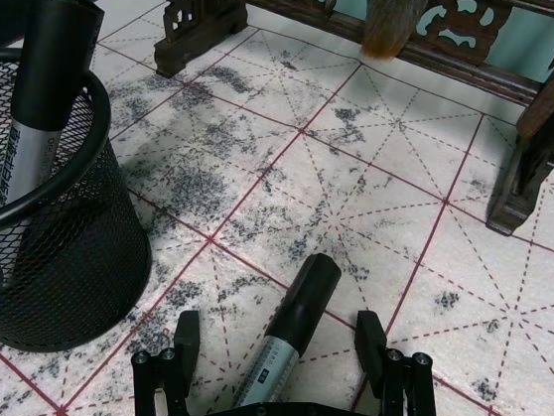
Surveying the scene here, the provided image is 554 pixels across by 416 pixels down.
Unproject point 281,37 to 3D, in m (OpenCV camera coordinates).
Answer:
(0.004, -0.147, 0.332)

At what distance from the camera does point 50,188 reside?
10.5cm

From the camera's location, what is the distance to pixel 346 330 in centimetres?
18.6

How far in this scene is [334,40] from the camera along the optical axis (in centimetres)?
33.3

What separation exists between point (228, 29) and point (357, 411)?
29.4 cm

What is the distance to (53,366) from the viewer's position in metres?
0.166

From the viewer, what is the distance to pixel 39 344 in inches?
6.37

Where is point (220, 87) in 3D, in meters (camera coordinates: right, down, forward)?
(-0.042, -0.090, 0.287)

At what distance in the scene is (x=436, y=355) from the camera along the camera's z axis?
0.596 feet

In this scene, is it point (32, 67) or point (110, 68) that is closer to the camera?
point (32, 67)

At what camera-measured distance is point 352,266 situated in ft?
0.674

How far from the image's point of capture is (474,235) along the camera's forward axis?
22.2 cm

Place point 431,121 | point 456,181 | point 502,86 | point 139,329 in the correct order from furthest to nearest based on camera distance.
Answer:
point 431,121 > point 456,181 > point 502,86 > point 139,329

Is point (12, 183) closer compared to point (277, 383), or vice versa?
point (12, 183)

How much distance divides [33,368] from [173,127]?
159mm

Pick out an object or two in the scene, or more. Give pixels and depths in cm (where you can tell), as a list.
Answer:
- marker (287, 334): 16.8 cm
- black mesh pen holder (39, 260)

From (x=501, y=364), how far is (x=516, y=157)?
0.126 m

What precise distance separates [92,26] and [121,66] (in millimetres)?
195
